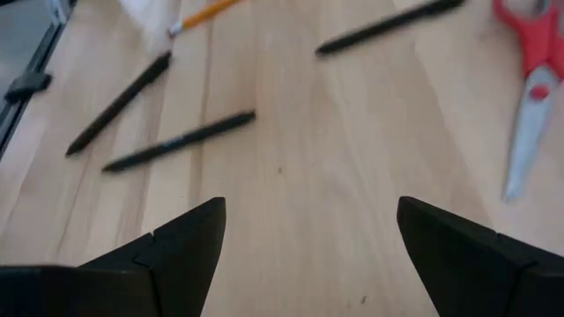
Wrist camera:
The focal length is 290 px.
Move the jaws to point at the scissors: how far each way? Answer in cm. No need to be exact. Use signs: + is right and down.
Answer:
+16, -3
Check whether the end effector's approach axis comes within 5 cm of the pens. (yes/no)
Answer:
No.
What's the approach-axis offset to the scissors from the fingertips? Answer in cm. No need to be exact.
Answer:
10
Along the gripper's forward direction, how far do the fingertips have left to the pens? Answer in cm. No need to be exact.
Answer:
14
